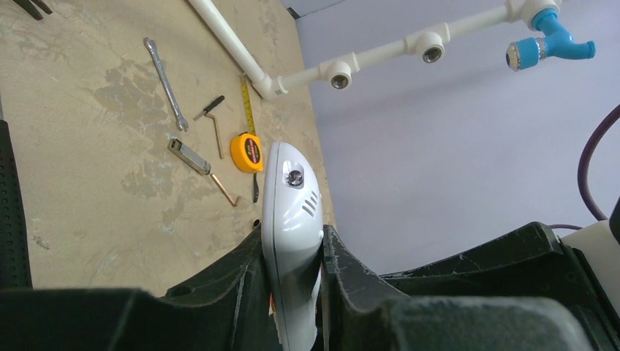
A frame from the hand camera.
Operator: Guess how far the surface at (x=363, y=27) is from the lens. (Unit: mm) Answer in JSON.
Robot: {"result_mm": 891}
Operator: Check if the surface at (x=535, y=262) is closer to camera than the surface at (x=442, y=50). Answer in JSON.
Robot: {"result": true}
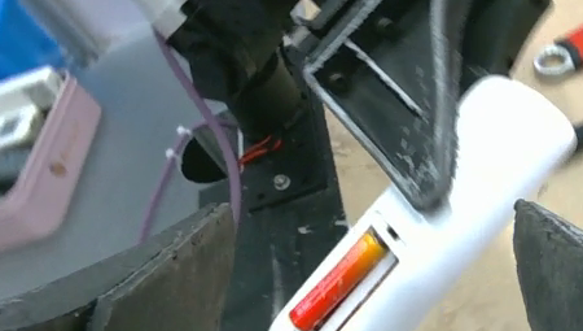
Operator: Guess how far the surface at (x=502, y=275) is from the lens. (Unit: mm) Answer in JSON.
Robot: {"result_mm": 350}
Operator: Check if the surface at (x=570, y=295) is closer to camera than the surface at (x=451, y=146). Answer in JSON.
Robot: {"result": true}
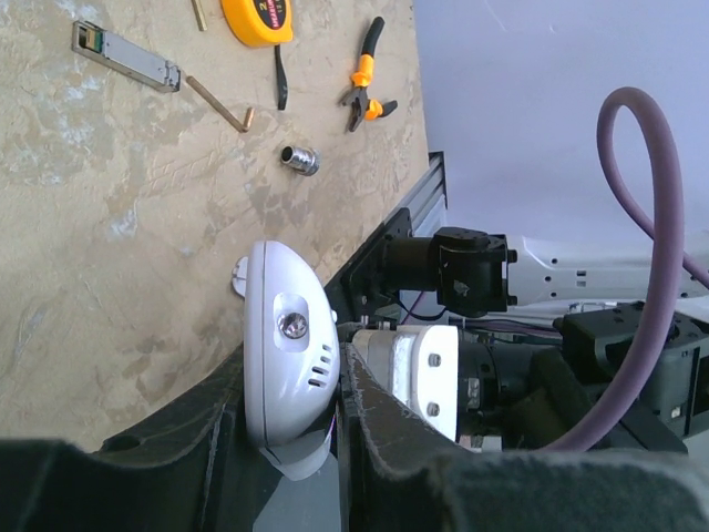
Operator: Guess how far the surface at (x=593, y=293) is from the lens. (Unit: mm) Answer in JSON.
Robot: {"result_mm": 466}
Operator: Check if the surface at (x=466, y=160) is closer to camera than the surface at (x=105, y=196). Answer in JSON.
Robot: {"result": false}
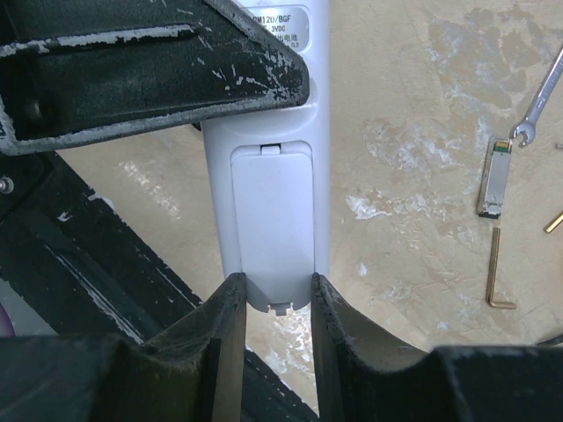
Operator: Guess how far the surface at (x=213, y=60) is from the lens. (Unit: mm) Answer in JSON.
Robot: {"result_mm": 105}
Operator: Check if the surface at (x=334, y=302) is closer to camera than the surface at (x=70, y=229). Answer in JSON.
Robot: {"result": true}
